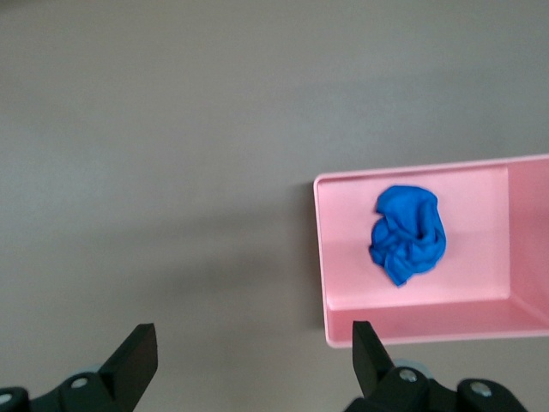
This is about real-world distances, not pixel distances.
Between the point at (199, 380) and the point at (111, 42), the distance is 588 millimeters.
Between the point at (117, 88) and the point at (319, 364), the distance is 570 millimeters.
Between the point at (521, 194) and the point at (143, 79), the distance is 607 millimeters.
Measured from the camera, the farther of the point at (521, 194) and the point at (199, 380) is the point at (199, 380).
